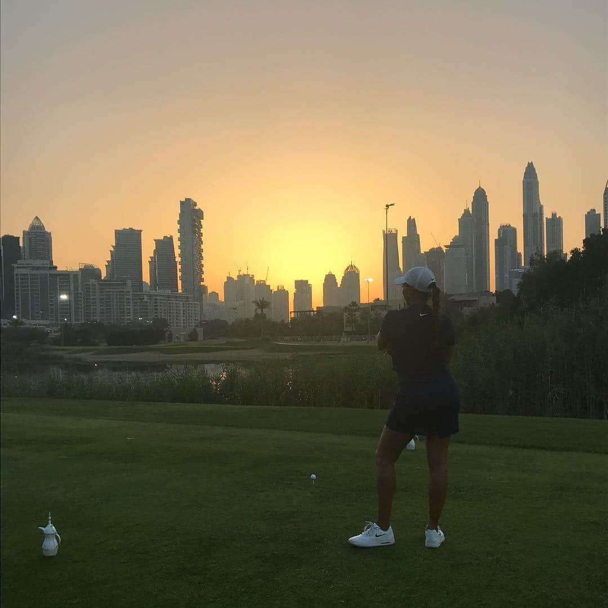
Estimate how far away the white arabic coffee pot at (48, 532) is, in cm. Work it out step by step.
Edges: (48, 513), (54, 556)
True size ≈ 17.6 cm
Size in pixels = √((54 - 48)² + (556 - 513)²) = 43 px
Focal length ≈ 570 px
Depth = focal length × true size / size in pixels = 570 × 17.6 / 43 = 233.3 cm
